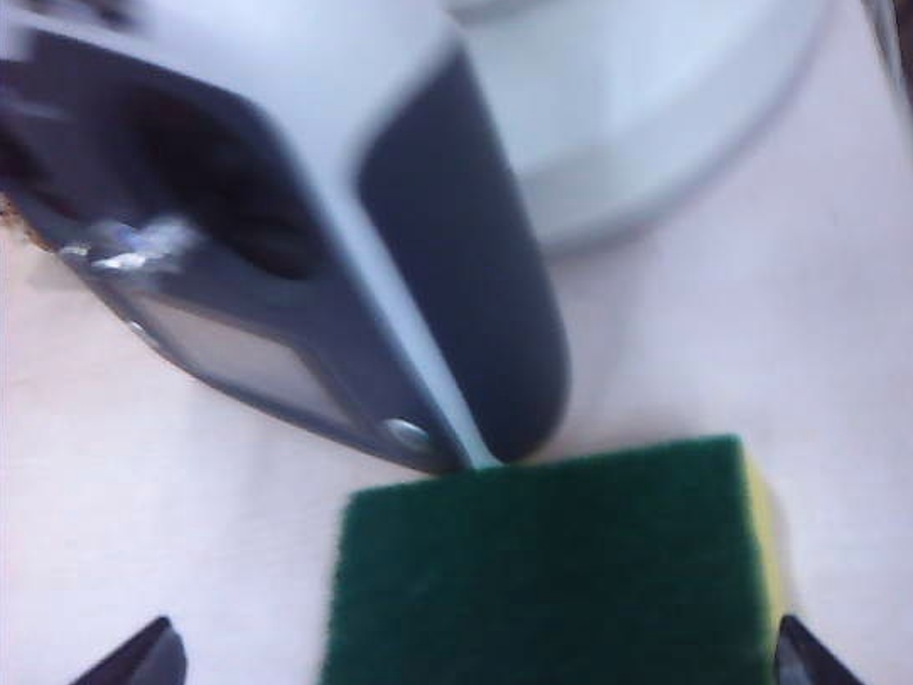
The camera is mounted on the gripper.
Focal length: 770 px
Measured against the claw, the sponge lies right.
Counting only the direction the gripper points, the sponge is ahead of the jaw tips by 0.050 m.
